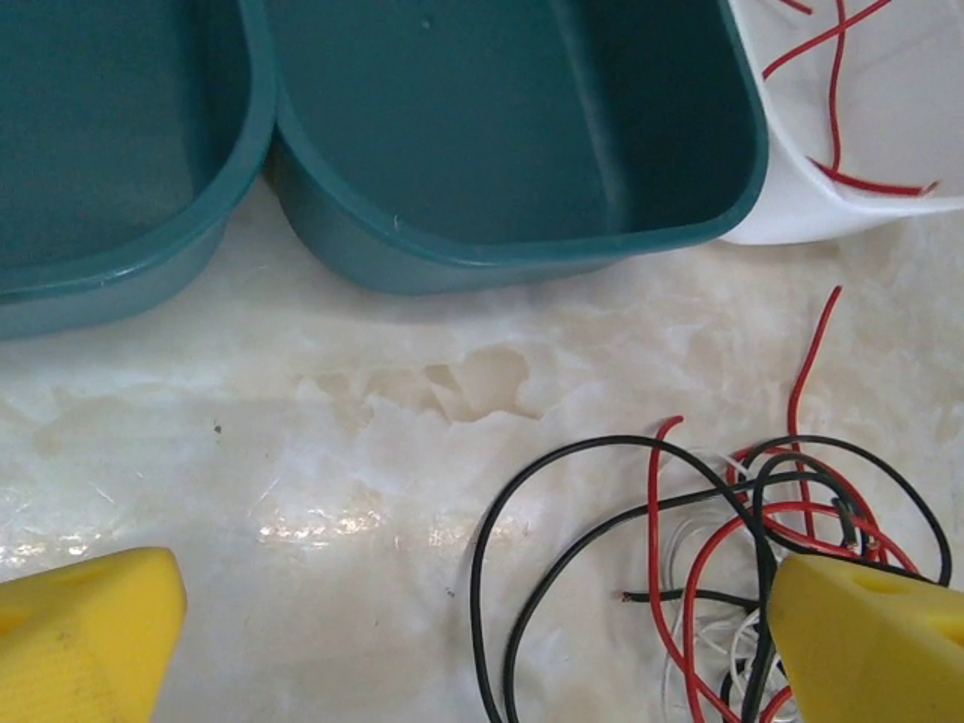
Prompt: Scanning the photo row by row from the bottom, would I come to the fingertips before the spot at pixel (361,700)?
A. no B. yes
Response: A.

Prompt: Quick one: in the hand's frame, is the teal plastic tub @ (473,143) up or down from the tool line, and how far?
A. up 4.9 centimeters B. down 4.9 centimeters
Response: A.

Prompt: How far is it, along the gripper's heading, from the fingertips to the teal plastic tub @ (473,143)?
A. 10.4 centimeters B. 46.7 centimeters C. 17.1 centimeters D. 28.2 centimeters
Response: C.

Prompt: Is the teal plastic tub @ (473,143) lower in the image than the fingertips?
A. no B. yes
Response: A.

